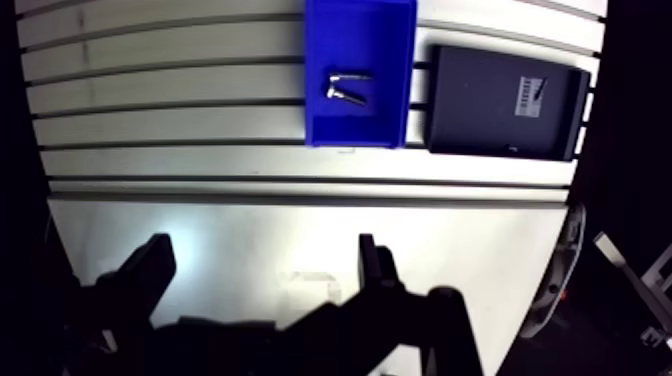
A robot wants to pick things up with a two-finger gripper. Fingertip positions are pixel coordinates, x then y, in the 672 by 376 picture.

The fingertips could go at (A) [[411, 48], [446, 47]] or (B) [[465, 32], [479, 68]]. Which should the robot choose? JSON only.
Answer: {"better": "B", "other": "finger_hits_object"}

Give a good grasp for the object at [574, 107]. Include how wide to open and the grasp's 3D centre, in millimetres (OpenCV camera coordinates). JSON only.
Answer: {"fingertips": [[519, 71], [522, 47]], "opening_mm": 30, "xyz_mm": [228, -167, 399]}

